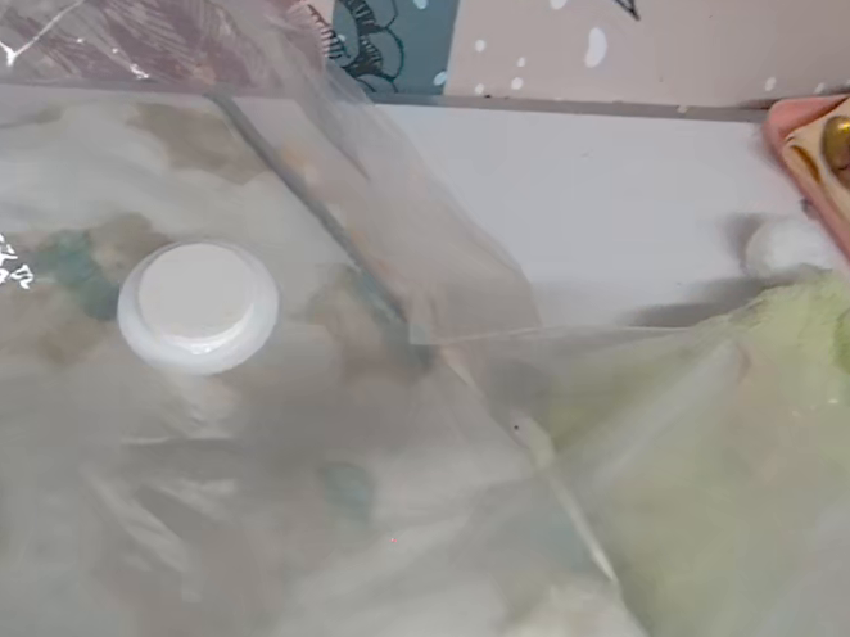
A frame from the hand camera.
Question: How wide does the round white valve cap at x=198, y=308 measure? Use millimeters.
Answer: 60 mm

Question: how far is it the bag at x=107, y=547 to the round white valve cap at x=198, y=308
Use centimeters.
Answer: 9.3 cm

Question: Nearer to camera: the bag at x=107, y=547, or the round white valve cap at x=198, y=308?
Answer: The bag

